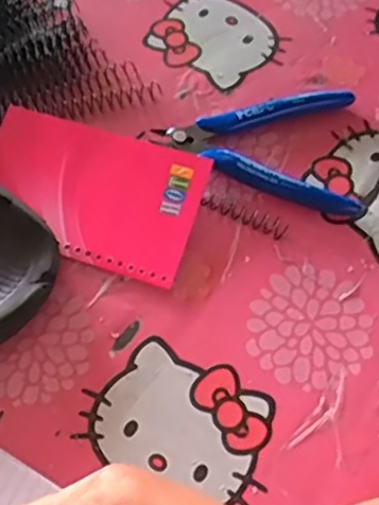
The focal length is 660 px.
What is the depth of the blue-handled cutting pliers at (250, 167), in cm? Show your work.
Opposite edges: (150, 131), (363, 212)
Physical size across the line of sight: about 13.6 cm
Size in the image = sqrt((363 - 150)^2 + (212 - 131)^2) = 228 px
Depth = focal length * physical size / size in the image = 660 * 13.6 / 228 = 39.4 cm
